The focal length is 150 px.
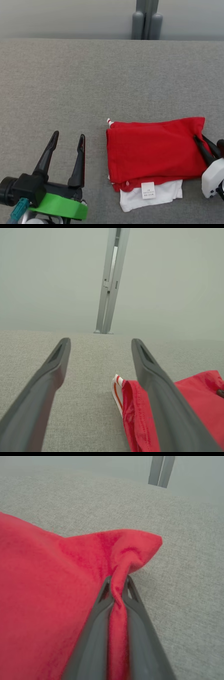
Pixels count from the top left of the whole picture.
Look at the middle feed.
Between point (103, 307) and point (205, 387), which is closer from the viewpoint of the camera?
point (205, 387)

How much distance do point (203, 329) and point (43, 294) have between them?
932mm

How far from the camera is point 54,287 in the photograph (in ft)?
2.176

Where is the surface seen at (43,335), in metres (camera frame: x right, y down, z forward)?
(-0.198, -0.014, 0.422)

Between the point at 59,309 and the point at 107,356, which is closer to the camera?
the point at 107,356

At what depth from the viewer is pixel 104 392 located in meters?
0.274

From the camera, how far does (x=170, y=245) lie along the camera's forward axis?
68.9cm

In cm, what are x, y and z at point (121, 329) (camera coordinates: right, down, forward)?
(5.1, -5.8, 84.4)

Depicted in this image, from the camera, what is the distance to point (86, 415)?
23.0 centimetres

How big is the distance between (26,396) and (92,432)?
0.184 metres

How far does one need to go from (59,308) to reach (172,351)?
1.752ft

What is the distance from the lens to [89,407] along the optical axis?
24.2 centimetres

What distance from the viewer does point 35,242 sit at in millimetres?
565

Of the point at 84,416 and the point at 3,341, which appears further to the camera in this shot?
the point at 3,341

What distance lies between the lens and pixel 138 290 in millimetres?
759

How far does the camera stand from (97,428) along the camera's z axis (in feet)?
0.713

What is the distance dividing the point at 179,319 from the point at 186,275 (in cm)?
23.9
